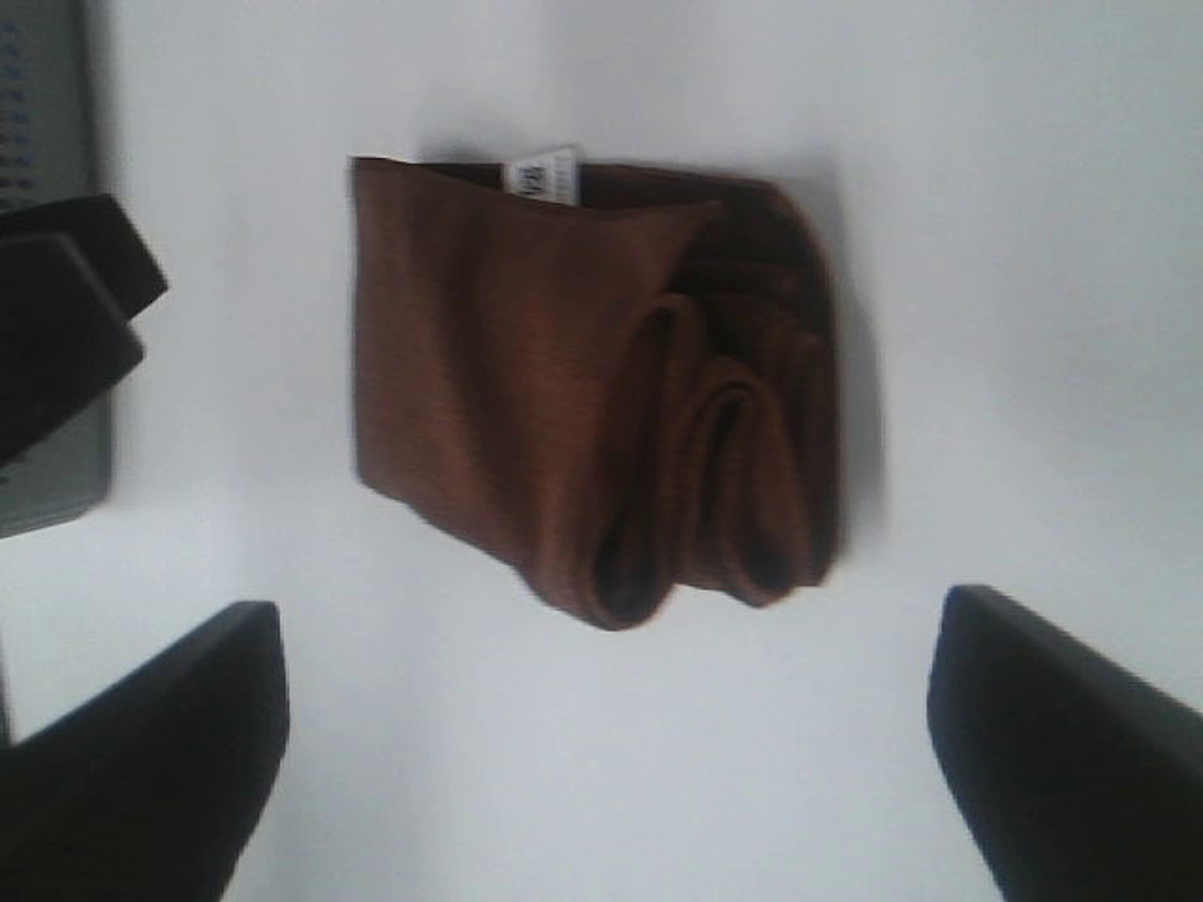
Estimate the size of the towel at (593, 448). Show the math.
True span: about 13.8 cm
Edges: (593, 166), (593, 624)
Apparent span = 624 - 166 = 458 px
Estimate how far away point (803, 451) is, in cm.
24.0
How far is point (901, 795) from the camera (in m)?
0.261
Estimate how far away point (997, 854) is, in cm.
10.5
